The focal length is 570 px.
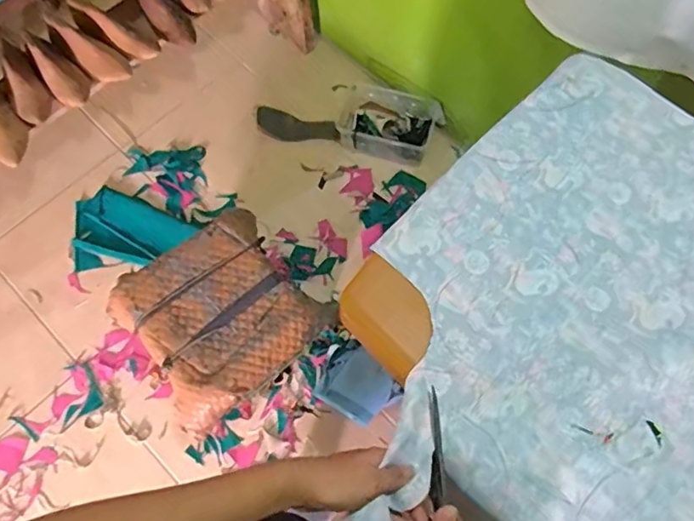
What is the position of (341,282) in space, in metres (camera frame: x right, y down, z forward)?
(-0.012, 0.052, 1.360)

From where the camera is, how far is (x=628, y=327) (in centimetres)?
56.4

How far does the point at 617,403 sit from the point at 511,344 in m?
0.113

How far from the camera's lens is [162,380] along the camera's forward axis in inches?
51.77

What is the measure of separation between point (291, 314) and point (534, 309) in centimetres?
57.9

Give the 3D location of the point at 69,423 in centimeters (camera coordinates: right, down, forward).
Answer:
(-60.5, 35.7, 129.4)

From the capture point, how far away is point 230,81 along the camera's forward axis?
1604 millimetres

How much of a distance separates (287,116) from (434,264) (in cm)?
103.6

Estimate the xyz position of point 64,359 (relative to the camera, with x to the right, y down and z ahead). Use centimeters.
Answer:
(-64.0, 22.5, 134.3)

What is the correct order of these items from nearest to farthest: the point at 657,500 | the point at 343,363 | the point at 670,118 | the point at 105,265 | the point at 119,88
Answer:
1. the point at 657,500
2. the point at 670,118
3. the point at 343,363
4. the point at 105,265
5. the point at 119,88

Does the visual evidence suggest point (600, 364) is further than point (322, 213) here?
No

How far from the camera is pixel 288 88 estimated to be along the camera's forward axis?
5.288 ft

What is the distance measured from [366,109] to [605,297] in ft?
3.471

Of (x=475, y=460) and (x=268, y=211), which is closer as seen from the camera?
(x=475, y=460)

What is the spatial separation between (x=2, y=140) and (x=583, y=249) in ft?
4.019

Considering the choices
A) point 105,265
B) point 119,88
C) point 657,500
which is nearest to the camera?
point 657,500

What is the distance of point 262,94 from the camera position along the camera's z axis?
5.244ft

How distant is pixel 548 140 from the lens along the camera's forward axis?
2.161ft

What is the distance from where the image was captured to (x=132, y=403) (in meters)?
1.300

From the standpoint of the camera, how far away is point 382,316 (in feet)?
4.307

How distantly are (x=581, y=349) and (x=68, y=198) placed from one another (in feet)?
4.436

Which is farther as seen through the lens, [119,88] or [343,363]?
[119,88]

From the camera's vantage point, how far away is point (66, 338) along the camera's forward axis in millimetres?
1361
